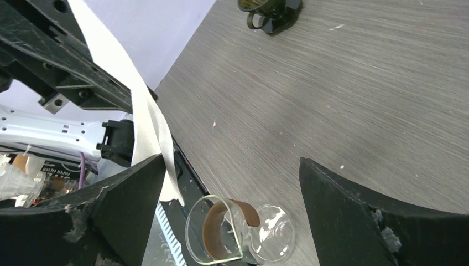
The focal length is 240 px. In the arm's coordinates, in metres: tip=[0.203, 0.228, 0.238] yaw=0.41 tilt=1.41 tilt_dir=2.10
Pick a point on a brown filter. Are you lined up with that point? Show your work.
Brown filter: pixel (215, 249)
Spot straight below the gripper: (340, 211)
Offset right in the picture: about -0.129 m
Offset up in the picture: about -0.044 m
Picture right, in the arm's axes = (cos(yaw), sin(yaw)) = (cos(0.41), sin(0.41)) = (0.917, 0.399)
Picture up, in the arm's axes = (-sin(yaw), cos(yaw)) = (-0.399, 0.917)
Move = offset right * picture right + offset up * picture up = -0.129 * (0.917, 0.399) + (-0.044) * (-0.399, 0.917) = (-0.101, -0.092) m
Target = tip + move = (0.203, 0.228) + (-0.101, -0.092) = (0.102, 0.136) m
Length of the move = sqrt((-0.101)^2 + (-0.092)^2) = 0.137 m
Lined up (within 0.02 m)? 0.137 >= 0.02, so no
